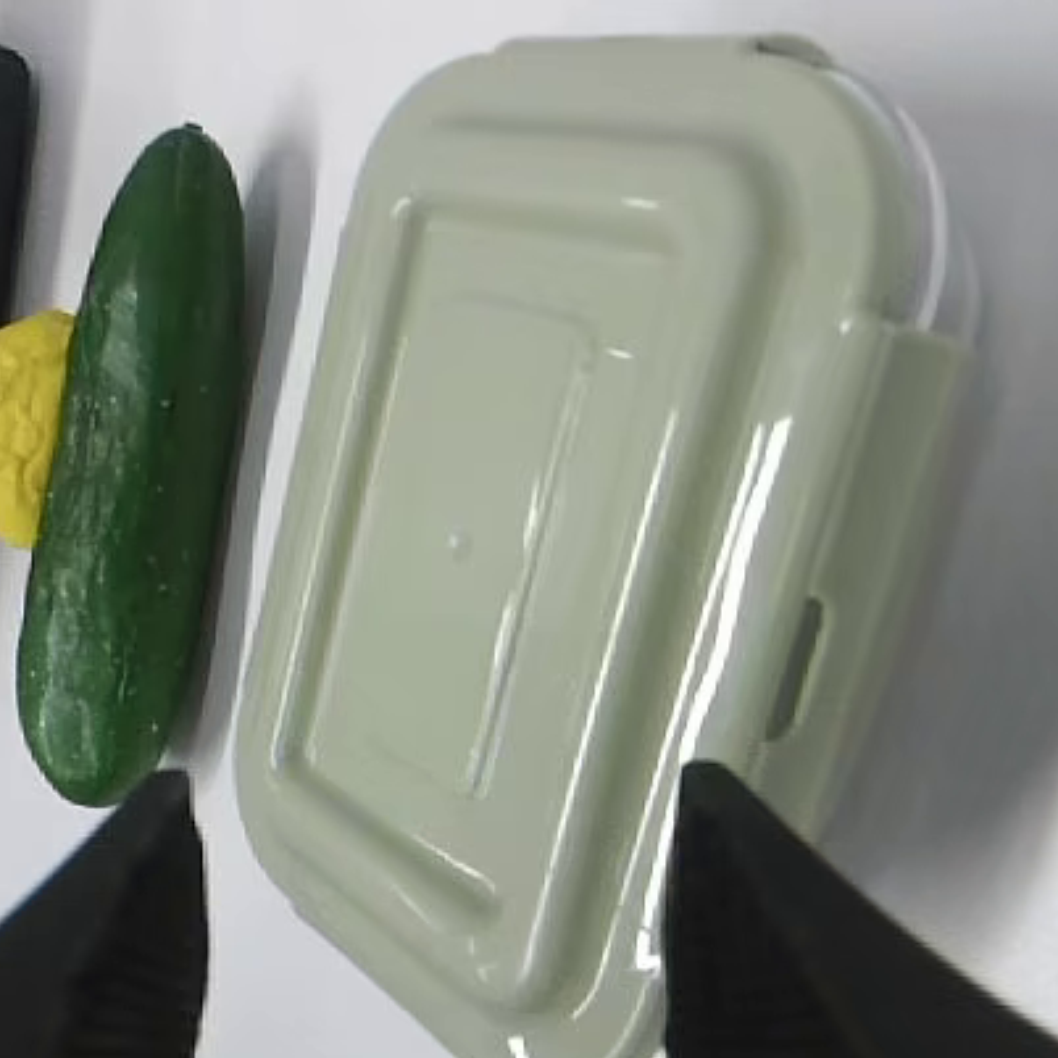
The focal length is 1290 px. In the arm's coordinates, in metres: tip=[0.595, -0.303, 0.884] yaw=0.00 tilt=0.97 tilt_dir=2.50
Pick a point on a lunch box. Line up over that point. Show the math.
Lunch box: at (590, 554)
Spot straight below the gripper: (944, 796)
Error right in the picture: about -0.017 m
Error up in the picture: about 0.033 m
Picture right, in the arm's axes = (cos(yaw), sin(yaw)) = (cos(0.00), sin(0.00)) = (1.000, 0.000)
Picture up, in the arm's axes = (-sin(yaw), cos(yaw)) = (0.000, 1.000)
Move = error right * picture right + error up * picture up = -0.017 * (1.000, 0.000) + 0.033 * (0.000, 1.000) = (-0.017, 0.033) m
Goal = tip + move = (0.595, -0.303) + (-0.017, 0.033) = (0.578, -0.270) m
Length of the move = sqrt((-0.017)^2 + 0.033^2) = 0.037 m
Lined up to begin with (within 0.02 m)? 0.037 >= 0.02, so no
